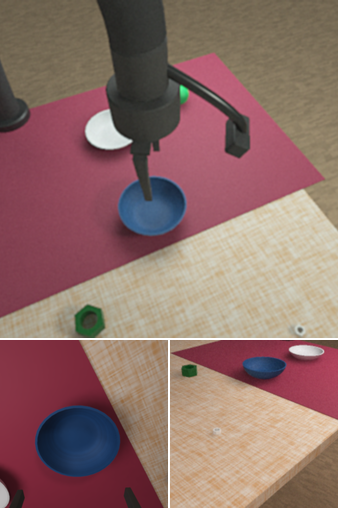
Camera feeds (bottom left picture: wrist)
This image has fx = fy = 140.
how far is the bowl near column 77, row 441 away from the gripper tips 4.2 inches
